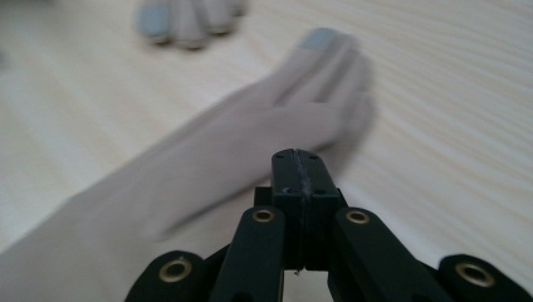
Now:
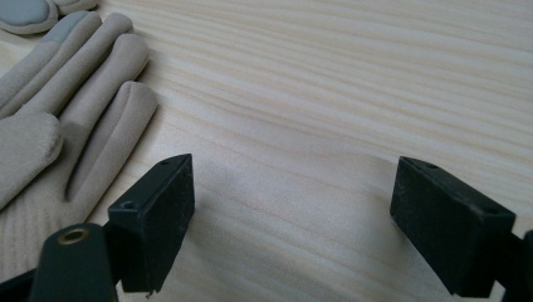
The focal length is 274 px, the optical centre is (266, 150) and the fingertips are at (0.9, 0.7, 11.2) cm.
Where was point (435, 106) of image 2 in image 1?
out of view
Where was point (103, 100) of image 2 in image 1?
[349, 102]
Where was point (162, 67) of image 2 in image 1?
[378, 85]
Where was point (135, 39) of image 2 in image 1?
[362, 61]
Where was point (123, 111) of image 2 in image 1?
[360, 114]
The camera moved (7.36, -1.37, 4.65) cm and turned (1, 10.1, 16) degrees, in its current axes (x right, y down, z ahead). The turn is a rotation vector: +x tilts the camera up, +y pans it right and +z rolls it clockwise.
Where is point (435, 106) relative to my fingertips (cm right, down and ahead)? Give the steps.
Same point in image 1: out of view, so can't triangulate
Estimated depth ≈ 12.8 cm
Right of the camera = (x − centre x) × depth / focal length = (435 − 266) × 12.8 / 274 = 7.9 cm
Down from the camera = (y − centre y) × depth / focal length = (106 − 150) × 12.8 / 274 = -2.1 cm
Offset = (right, down, depth) − fingertips = (7.9, -2.1, 12.8) − (0.9, 0.7, 11.2) = (7.0, -2.8, 1.6) cm
Would closing now pinch that exact spot? no
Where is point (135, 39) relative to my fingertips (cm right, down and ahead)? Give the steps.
Same point in image 1: (362, 61)
Lens distortion: small
Corrected for the turn = (362, 61) rotated by (-1, -10.1, -16) degrees = (285, 54)
Shift in x = 285 − 135 = 150 px
Pixels from centre = 285 − 266 = 19 px
Depth = (focal length × move right − pixels from centre × move ahead) / shift = (274 × 7.36 − 19 × 4.65) / 150 = (2016.64 − 88.35) / 150 = 1928.29 / 150 = 12.9 cm
Right of the camera = (x − centre x) × depth / focal length = (135 − 266) × 12.9 / 274 = -6.2 cm
Down from the camera = (y − centre y) × depth / focal length = (39 − 150) × 12.9 / 274 = -5.2 cm
Offset = (right, down, depth) − fingertips = (-6.2, -5.2, 12.9) − (0.9, 0.7, 11.2) = (-7.1, -5.9, 1.7) cm
Would closing now pinch that exact spot? no
